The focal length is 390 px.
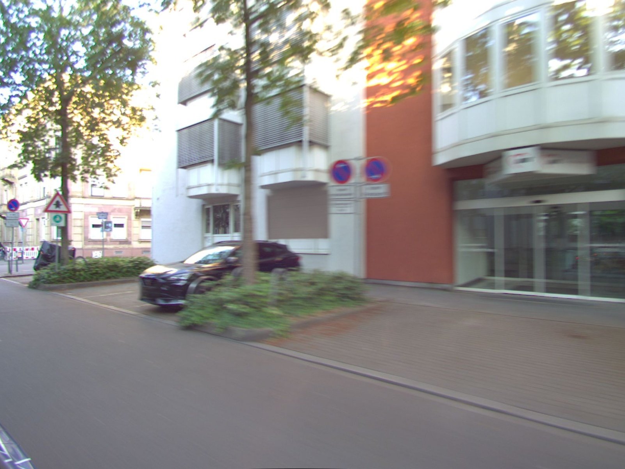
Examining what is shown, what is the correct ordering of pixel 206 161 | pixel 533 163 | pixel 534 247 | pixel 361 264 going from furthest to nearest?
1. pixel 534 247
2. pixel 206 161
3. pixel 361 264
4. pixel 533 163

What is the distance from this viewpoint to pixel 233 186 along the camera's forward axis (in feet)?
52.4

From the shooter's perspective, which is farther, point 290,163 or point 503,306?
point 290,163

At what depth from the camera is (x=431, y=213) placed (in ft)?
36.7

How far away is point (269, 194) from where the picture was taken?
15.1 meters

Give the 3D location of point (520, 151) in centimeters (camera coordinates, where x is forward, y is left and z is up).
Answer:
(847, -444, 173)

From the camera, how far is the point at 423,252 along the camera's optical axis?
1132 centimetres

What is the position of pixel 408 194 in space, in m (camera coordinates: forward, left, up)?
(11.63, -2.85, 1.15)

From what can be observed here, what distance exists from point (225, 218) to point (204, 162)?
324 centimetres

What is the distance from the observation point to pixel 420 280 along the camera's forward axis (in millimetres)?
11347

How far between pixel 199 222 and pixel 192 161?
119 inches

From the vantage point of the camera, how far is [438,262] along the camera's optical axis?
36.2 feet

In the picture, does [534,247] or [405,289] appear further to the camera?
[534,247]

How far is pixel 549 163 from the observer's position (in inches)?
337

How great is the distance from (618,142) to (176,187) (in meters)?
15.1

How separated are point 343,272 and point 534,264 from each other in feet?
28.5

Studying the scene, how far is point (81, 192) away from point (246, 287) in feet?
103

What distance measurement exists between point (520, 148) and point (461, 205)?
9.20 feet

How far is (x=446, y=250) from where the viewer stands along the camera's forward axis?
1091 centimetres

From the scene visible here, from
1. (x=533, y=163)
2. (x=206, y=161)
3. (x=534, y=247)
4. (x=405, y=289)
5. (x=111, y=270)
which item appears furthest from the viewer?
(x=534, y=247)

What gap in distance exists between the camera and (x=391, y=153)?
1203 centimetres

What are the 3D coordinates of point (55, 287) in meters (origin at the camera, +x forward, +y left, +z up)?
(12.37, 8.32, -1.66)

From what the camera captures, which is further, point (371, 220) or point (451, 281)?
point (371, 220)
